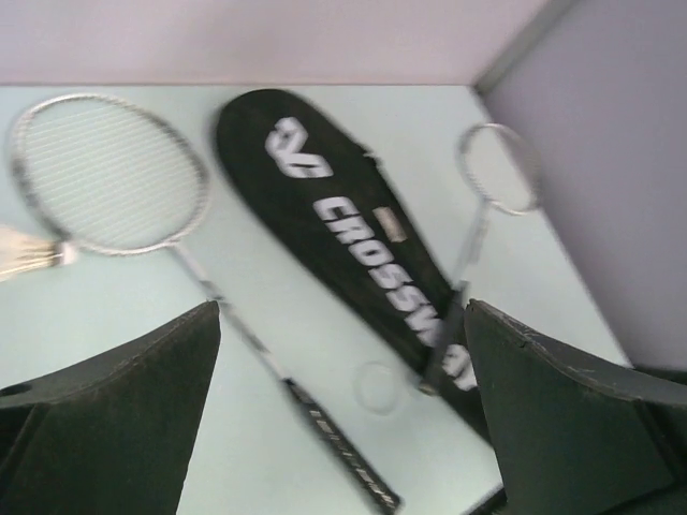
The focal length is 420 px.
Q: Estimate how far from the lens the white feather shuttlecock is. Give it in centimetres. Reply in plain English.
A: I'd estimate 41.4 cm.
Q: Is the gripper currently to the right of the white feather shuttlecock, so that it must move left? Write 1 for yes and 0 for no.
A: 1
